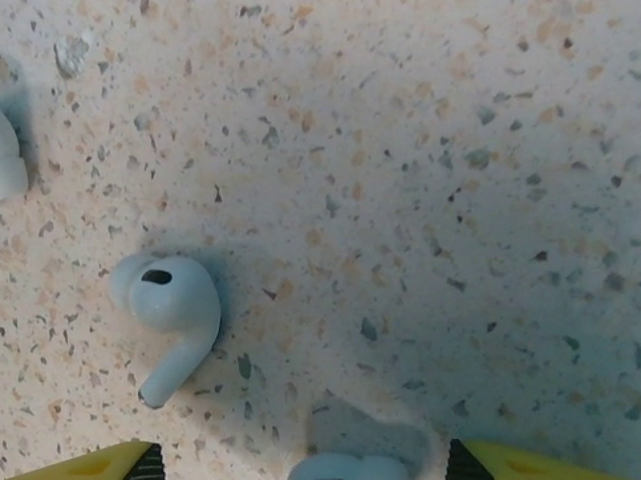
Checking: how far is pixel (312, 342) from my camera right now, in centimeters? around 9.8 centimeters
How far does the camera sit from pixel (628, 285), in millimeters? around 83 millimeters
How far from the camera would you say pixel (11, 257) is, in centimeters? around 11.6 centimeters
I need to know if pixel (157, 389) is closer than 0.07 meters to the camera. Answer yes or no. no
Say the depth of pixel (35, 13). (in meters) around 0.108 meters
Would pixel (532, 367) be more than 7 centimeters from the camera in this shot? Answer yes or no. yes
